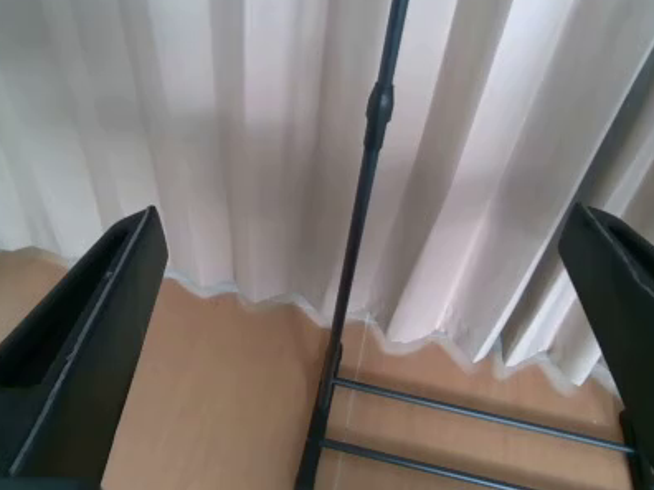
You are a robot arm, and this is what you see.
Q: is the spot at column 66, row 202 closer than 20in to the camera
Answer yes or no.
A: no
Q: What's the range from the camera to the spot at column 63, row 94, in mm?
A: 1150mm
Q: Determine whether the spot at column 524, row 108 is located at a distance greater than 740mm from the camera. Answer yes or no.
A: yes
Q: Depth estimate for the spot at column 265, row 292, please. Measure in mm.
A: 1472mm
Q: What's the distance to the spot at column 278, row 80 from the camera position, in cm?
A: 103.5cm
